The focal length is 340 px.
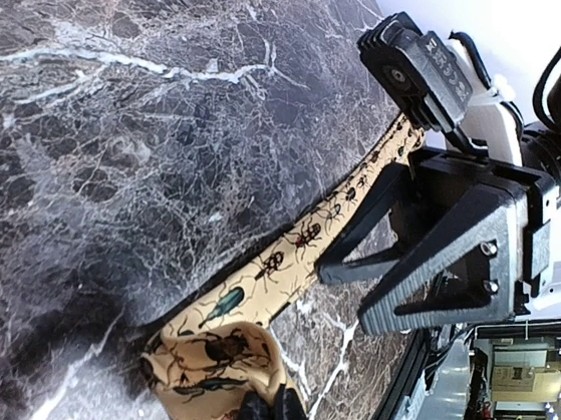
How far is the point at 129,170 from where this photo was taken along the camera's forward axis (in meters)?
0.14

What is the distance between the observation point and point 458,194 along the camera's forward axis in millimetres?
158

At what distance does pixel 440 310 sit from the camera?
0.459ft

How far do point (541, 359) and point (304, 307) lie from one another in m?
5.26

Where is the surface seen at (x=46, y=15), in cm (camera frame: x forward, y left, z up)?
(11.2, 10.3, 8.9)

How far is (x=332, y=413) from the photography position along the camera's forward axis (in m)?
0.24

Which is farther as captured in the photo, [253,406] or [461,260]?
[461,260]

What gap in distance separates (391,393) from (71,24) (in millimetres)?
427

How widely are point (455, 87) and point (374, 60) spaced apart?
0.04 metres

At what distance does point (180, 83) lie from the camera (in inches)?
6.70

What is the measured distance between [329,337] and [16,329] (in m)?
0.21

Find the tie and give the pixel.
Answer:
(298,252)

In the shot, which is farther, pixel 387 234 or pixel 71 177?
pixel 387 234

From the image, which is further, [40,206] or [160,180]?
[160,180]

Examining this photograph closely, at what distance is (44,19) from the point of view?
112 millimetres

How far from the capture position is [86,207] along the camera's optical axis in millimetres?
125

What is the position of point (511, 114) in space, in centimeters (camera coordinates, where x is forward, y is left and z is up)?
(13.5, -11.0, 4.6)

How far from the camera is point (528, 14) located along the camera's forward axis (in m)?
0.43
